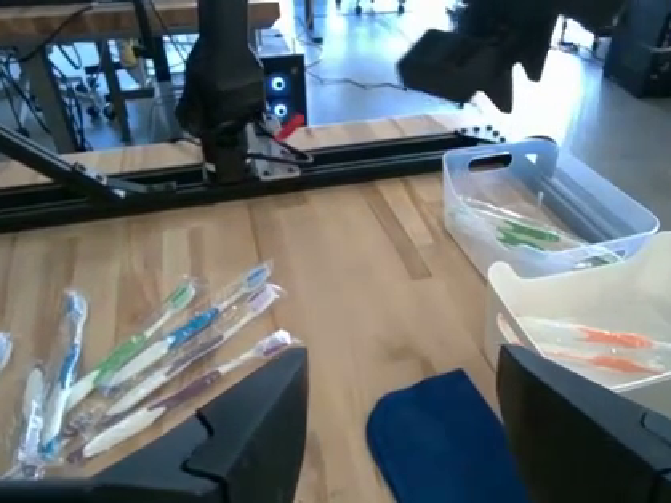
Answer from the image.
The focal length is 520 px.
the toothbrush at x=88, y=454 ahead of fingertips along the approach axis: 0.205 metres.
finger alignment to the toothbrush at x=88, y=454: 0.207 metres to the left, then 0.187 metres down.
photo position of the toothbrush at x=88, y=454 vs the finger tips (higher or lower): Lower.
